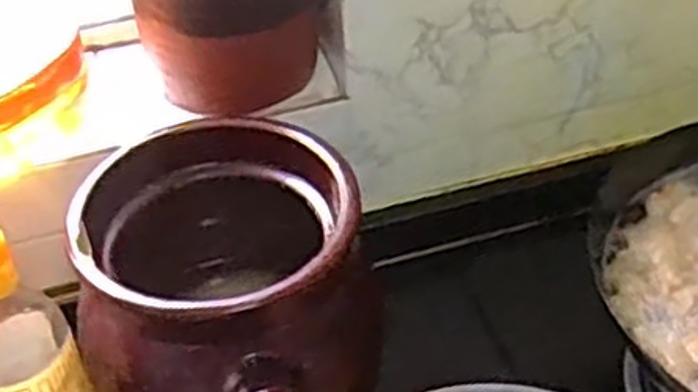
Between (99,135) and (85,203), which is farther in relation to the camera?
(99,135)

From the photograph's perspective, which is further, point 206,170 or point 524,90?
point 524,90

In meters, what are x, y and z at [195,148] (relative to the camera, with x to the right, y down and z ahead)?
(-0.108, -0.034, 0.687)

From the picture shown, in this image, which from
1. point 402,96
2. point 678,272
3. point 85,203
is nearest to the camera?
point 85,203

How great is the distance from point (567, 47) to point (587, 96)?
6.9cm

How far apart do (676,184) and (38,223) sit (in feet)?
1.665

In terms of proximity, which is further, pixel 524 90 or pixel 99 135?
pixel 524 90

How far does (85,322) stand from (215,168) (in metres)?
0.138

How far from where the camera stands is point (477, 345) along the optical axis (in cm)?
85.9

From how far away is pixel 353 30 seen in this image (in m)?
0.766

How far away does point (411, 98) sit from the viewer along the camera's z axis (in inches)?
32.72

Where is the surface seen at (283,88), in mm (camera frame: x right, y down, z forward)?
(-53, -86, 787)

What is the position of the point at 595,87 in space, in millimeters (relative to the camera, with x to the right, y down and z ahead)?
(223, -99, 901)

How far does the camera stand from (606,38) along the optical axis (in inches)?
34.19

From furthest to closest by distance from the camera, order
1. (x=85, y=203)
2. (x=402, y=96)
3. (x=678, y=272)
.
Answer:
1. (x=402, y=96)
2. (x=678, y=272)
3. (x=85, y=203)

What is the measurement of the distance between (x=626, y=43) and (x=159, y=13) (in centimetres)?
41.6

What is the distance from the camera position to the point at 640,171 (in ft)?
2.583

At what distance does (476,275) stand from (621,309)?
0.644ft

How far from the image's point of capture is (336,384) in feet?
2.175

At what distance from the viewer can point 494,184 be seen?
0.922 meters

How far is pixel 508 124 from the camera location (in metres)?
0.900

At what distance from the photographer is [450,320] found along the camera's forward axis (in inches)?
34.15

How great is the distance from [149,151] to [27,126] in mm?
157
